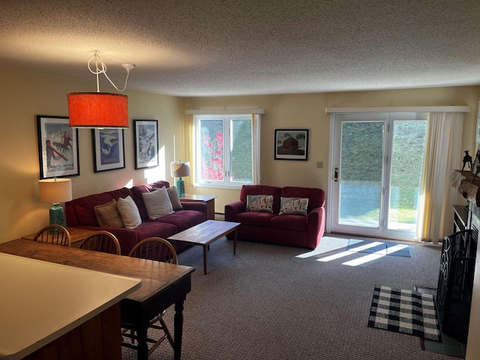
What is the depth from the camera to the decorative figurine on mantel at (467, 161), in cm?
358.2
